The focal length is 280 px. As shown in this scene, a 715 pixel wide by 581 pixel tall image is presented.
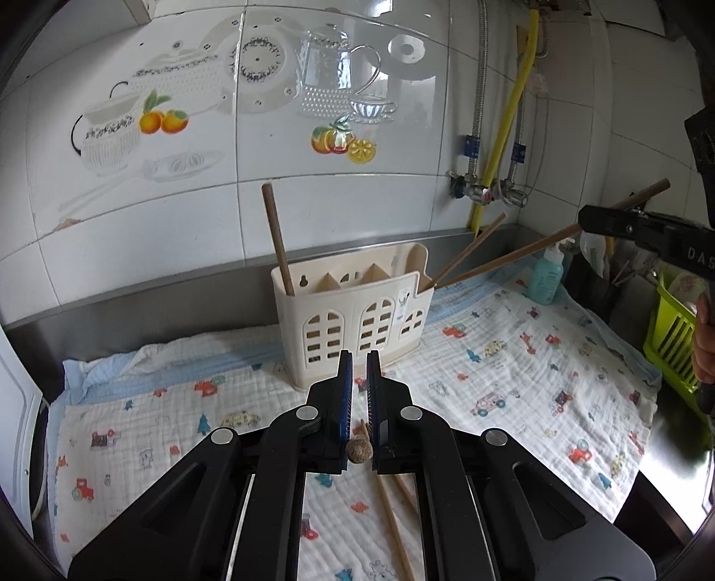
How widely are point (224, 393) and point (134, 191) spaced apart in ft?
0.915

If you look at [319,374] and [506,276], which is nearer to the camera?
[319,374]

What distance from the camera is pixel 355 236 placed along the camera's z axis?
0.434 meters

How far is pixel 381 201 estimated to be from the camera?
42.5cm

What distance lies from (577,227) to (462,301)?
0.378m

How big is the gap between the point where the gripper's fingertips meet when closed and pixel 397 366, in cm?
24.8

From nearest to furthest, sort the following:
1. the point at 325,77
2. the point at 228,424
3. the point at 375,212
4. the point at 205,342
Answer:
the point at 228,424 → the point at 325,77 → the point at 205,342 → the point at 375,212

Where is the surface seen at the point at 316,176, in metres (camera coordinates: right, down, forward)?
(-0.061, -0.156, 0.355)

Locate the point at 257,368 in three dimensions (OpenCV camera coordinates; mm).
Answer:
(-138, 105, 338)

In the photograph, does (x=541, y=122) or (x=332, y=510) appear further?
(x=541, y=122)

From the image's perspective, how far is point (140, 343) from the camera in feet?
1.004

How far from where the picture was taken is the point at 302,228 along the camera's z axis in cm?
38.5

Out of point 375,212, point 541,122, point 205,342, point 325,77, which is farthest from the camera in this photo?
point 541,122

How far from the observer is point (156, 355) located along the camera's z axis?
11.53 inches

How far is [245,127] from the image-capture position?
0.275 metres

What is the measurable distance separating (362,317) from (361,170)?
0.225m

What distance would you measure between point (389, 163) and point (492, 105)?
28.4 centimetres

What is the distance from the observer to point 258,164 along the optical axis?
1.010 ft

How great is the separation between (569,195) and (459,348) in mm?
472

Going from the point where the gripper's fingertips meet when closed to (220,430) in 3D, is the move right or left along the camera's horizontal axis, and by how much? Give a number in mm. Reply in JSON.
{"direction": "left", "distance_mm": 41}

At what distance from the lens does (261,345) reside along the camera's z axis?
0.368 meters

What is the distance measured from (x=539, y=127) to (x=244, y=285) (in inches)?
29.14

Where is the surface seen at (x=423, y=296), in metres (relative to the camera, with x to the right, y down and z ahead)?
(0.078, 0.010, 0.337)

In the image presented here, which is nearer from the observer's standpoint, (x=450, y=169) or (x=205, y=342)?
(x=205, y=342)

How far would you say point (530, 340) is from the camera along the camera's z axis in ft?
1.356

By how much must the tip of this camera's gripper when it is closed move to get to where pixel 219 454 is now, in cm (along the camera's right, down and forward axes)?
(-3.7, 0.9, -7.4)

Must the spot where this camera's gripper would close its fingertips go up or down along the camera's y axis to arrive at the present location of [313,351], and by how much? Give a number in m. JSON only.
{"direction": "down", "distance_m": 0.033}
